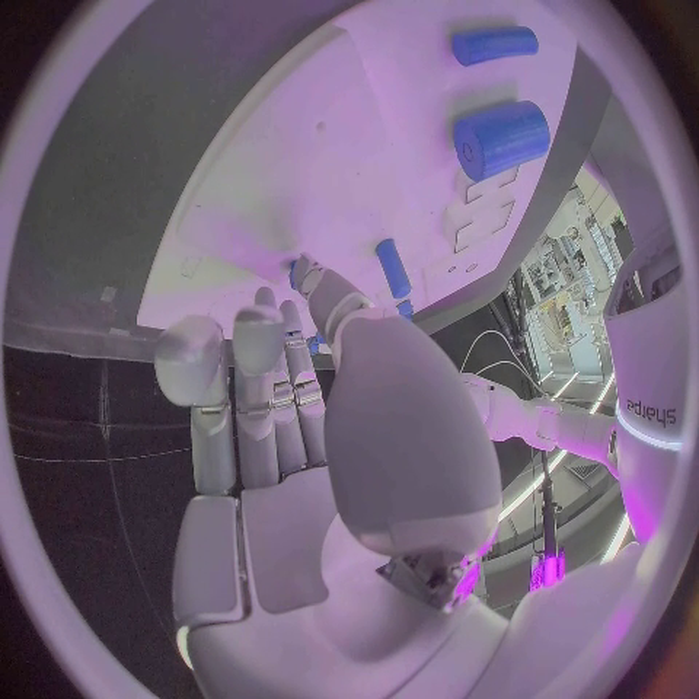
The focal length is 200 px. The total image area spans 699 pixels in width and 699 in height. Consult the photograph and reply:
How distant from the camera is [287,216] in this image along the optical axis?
0.112m

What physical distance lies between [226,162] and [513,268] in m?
0.580

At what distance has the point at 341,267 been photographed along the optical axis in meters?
0.181

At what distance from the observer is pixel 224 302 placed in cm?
17.1

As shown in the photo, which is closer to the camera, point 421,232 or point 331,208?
point 331,208

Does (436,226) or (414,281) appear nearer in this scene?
(436,226)

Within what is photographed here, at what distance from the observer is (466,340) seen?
27.55 inches

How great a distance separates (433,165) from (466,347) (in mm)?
737

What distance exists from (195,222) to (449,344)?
0.825 meters

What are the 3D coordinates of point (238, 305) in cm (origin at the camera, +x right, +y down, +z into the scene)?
(-10.7, -3.6, 18.3)

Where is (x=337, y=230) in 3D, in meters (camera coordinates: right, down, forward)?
(-0.004, -0.073, 0.141)

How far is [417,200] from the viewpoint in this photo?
0.135 m

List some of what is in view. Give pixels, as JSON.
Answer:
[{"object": "small blue peg", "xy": [294, 273]}]

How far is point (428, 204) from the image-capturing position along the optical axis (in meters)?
0.141

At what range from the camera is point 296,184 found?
0.095 m

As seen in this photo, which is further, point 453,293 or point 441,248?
point 453,293

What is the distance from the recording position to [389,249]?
15.5cm

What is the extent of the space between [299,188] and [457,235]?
146 mm
